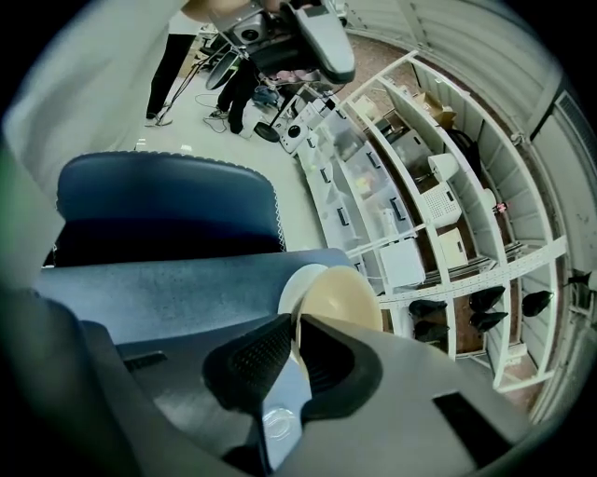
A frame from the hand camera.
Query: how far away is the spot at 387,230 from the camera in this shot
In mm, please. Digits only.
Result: 918
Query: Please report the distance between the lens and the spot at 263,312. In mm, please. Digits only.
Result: 153
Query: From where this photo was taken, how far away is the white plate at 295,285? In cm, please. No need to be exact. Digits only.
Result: 18
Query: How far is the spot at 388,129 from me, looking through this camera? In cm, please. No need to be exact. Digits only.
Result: 89
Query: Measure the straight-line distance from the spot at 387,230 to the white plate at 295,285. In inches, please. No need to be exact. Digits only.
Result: 39
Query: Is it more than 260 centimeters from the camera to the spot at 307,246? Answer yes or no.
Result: no
